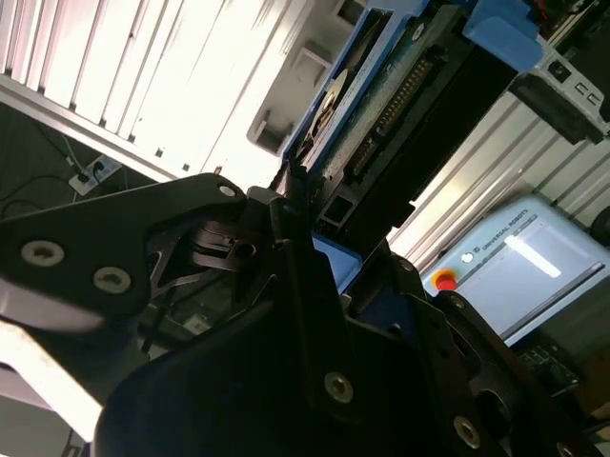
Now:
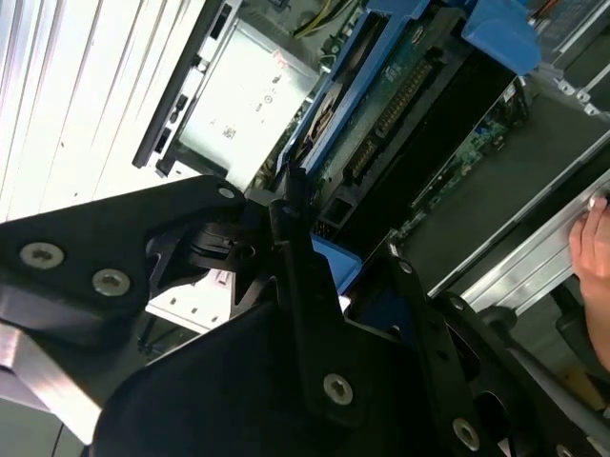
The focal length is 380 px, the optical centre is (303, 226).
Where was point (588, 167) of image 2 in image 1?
out of view
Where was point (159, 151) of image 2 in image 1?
out of view
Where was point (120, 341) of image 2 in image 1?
on the gripper
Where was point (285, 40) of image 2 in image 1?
out of view
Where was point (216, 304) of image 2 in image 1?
hidden
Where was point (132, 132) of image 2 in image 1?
out of view
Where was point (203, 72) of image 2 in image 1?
out of view
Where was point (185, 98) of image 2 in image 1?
out of view
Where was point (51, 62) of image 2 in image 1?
out of view
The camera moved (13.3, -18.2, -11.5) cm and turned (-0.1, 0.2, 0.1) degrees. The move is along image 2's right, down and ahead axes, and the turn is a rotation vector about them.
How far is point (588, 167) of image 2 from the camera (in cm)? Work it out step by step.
Same point in image 1: out of view, so can't triangulate
Depth ≈ 33.5 cm
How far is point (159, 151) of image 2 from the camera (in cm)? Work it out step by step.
Same point in image 1: out of view, so can't triangulate
Depth ≈ 33.7 cm
